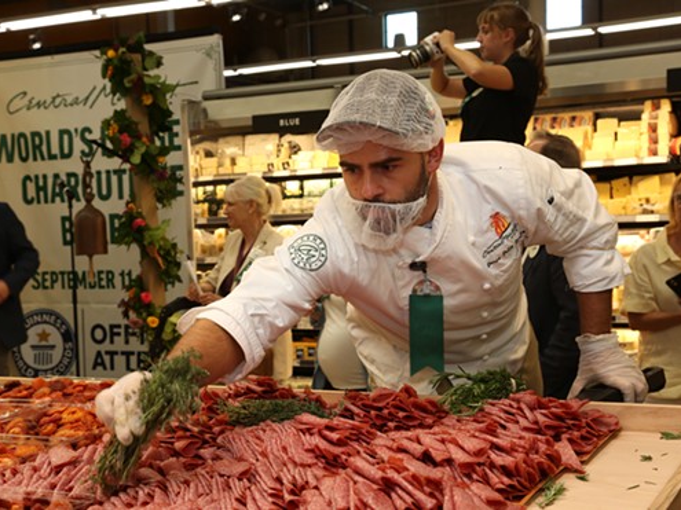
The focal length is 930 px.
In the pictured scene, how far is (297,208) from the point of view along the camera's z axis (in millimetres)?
7158

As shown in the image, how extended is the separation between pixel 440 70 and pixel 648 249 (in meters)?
1.50

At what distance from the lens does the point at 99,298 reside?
26.4ft

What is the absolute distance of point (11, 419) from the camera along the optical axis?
2.54 metres

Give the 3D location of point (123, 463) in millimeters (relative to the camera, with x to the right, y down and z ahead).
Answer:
(-422, 406, 1788)

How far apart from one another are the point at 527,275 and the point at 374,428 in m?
1.72

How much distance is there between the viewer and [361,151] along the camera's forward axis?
2.43 metres

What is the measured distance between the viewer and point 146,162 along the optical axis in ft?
18.4

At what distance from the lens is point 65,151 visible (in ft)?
26.7

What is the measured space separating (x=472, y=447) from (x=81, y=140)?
691 centimetres

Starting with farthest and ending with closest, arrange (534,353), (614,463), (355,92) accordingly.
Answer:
(534,353) → (355,92) → (614,463)

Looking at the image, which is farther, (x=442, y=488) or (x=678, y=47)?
(x=678, y=47)

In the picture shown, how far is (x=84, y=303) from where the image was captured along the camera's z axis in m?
8.09

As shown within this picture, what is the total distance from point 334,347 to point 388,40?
1641cm

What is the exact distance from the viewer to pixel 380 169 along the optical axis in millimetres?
2470

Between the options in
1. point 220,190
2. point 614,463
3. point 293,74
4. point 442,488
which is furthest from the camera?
point 293,74

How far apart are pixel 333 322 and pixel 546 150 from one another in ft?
3.75

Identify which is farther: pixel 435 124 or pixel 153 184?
pixel 153 184

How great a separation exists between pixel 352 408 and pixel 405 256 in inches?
20.8

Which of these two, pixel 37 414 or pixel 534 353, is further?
pixel 534 353

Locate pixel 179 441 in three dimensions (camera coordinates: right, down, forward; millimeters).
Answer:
(-350, 407, 2003)

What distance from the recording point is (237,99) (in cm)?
715

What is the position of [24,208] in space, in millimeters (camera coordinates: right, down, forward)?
(-2889, -427, 8381)
